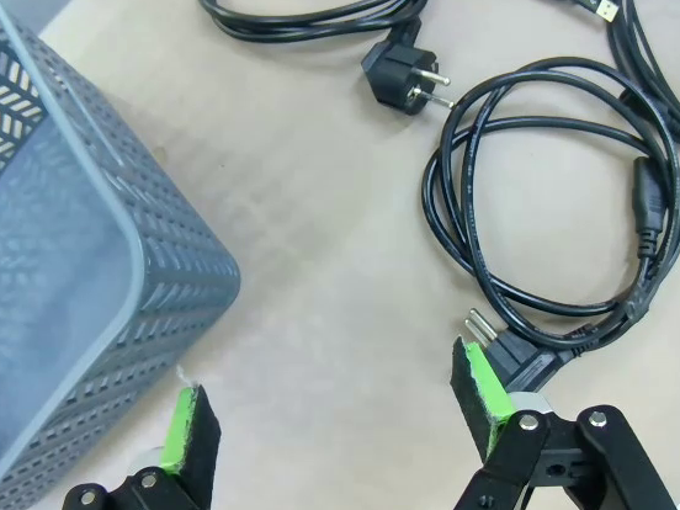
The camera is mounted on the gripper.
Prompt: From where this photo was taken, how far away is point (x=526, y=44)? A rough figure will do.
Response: 0.24 metres

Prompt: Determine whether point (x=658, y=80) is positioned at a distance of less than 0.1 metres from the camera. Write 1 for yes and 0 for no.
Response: 0

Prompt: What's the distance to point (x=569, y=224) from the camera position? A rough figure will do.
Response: 0.23 metres

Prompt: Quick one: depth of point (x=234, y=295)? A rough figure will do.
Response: 0.24 metres

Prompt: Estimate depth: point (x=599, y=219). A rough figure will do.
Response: 0.23 metres

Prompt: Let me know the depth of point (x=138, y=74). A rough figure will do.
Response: 0.26 metres

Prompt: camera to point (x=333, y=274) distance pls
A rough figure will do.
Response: 0.24 metres

